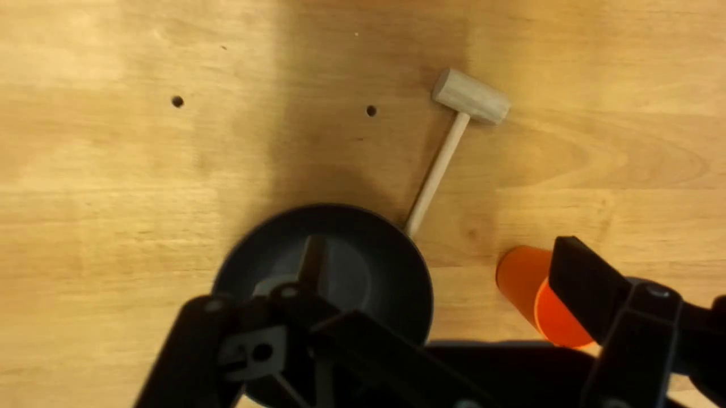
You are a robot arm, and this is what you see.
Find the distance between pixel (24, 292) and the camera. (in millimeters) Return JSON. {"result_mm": 337}
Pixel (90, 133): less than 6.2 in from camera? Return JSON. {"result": false}
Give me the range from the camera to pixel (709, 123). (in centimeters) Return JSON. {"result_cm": 42.7}
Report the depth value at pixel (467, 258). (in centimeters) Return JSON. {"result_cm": 40.2}
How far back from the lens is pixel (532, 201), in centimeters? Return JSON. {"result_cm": 40.6}
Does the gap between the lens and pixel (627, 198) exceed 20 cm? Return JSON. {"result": true}
